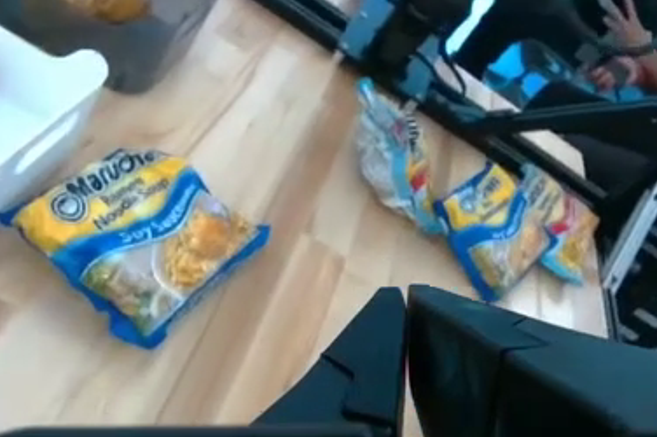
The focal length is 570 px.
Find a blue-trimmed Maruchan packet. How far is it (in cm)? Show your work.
Pixel: (130, 226)
Edge pixels: (83, 171), (204, 294)
Size in pixels = sqrt((204 - 83)^2 + (294 - 171)^2) = 173 px
Real size ≈ 11.1 cm
Depth = focal length * real size / size in pixels = 570 * 11.1 / 173 = 36.6 cm
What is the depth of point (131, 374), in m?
0.336
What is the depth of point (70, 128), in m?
0.356
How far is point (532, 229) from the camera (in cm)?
62.2
